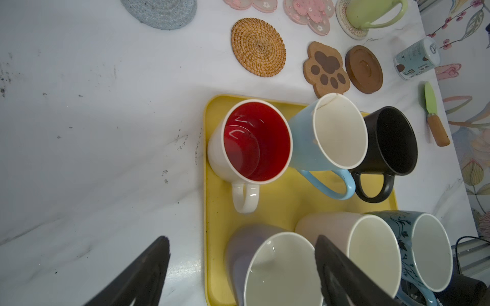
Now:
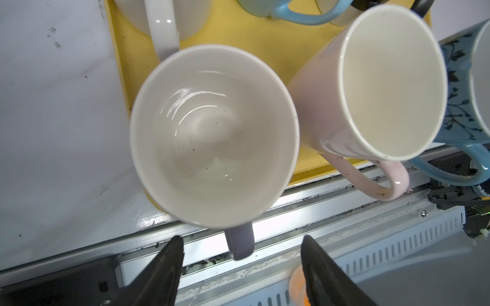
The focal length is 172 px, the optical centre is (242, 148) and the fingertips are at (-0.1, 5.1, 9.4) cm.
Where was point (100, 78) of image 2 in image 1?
[186, 204]
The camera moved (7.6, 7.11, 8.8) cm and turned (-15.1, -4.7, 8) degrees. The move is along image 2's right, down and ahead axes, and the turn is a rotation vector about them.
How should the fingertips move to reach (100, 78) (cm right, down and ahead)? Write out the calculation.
Match in image 1: (186, 204)
Lens distortion: small
Without the rotation = (186, 204) rotated by (15.1, 4.7, -8) degrees = (208, 162)
Shift in x = 208 − 100 = 108 px
Pixels from centre = 208 − 242 = -34 px
Depth = (focal length × move right − pixels from centre × move ahead) / shift = (172 × 7.6 − (-34) × 8.8) / 108 = (1307.2 − (-299.2)) / 108 = 1606.4 / 108 = 14.9 cm
Right of the camera ≈ -12.3 cm
Down from the camera ≈ -5.7 cm
From the fingertips = (right, down, depth) − fingertips = (-12.3, -5.7, 14.9) − (-0.1, 5.1, 9.4) = (-12.2, -10.8, 5.5) cm
Is that point where the fingertips would close? no
